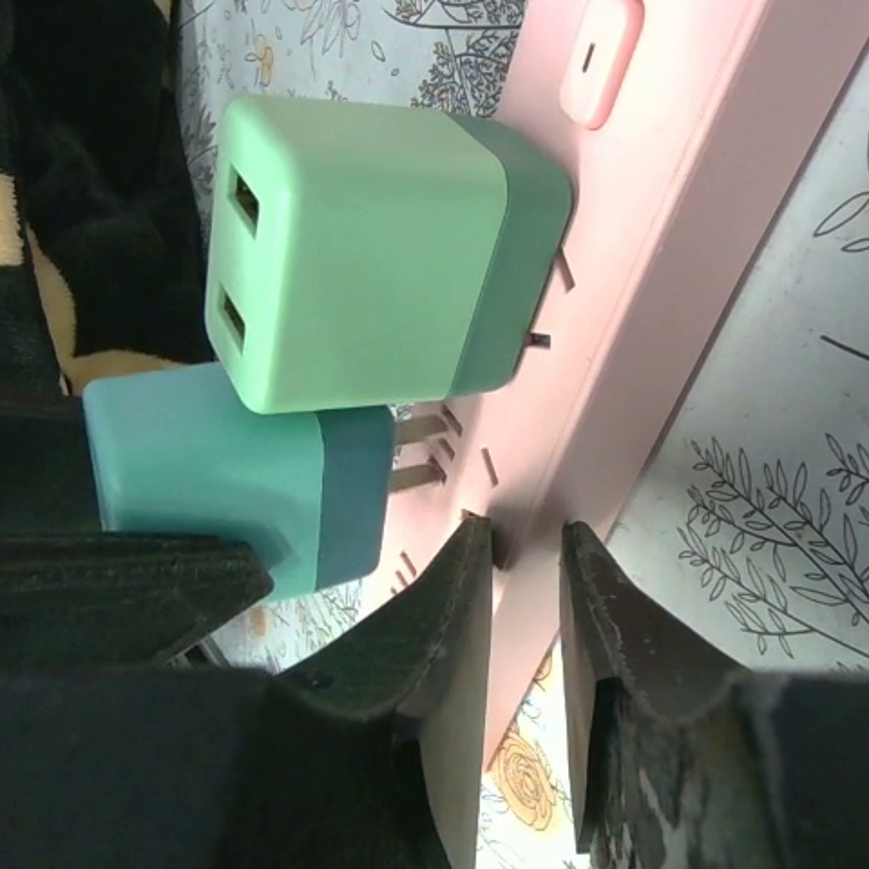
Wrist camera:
- Would nudging the pink power strip leftward in the camera's view give it more room from the teal plug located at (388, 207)?
= no
- Suppose a calibration error shifted a marker from the pink power strip to the teal plug. In which direction is the shift, left or right?
= left
